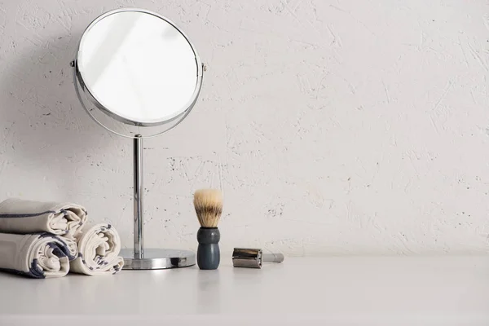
(1) If I'm looking through this camera, how far away is the shaving brush?
A: 0.34 meters B: 0.66 meters C: 1.30 meters
Solution: C
(2) please estimate depth for the mirror stand at (x=137, y=96)
A: 2.81 meters B: 1.36 meters C: 5.81 meters
Solution: B
(3) Estimate the camera's range to the brush bristle.
A: 0.35 meters B: 0.67 meters C: 0.18 meters D: 1.28 meters
Solution: D
(4) Depth of the dark gray brush handle from the viewer?
A: 1.30 meters B: 2.06 meters
Solution: A
(5) Can you measure the mirror stand at (x=137, y=96) to the dark gray brush handle at (x=209, y=248)?
A: 0.14 meters B: 0.24 meters
Solution: B
(6) Report the depth value at pixel (x=65, y=130).
A: 2.90 meters B: 1.49 meters
Solution: B
